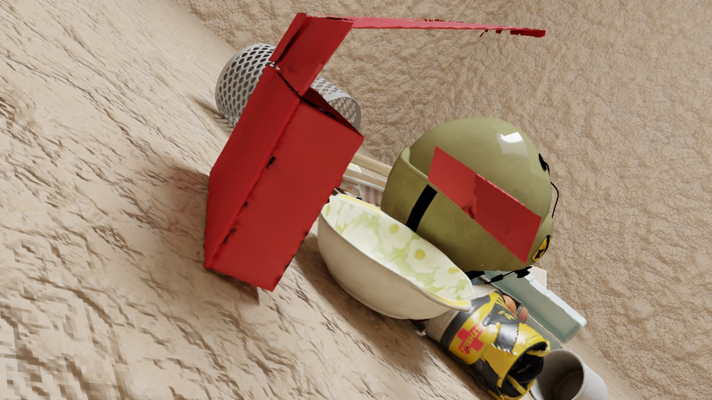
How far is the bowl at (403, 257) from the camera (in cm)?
54.4
